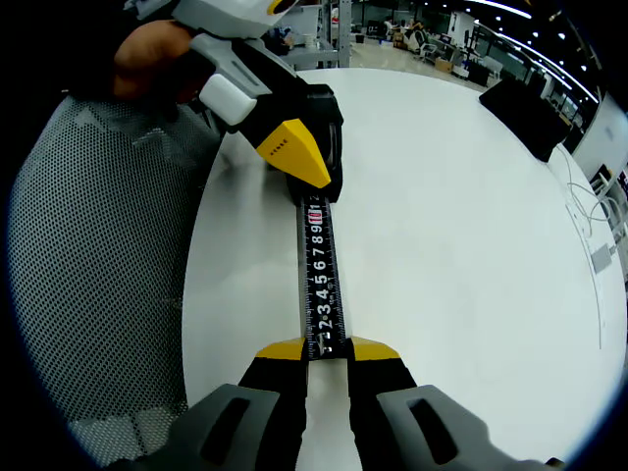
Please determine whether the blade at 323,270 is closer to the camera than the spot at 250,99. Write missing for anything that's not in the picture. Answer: no
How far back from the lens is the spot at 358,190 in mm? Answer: 181 millimeters
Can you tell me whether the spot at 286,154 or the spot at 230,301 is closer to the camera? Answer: the spot at 286,154
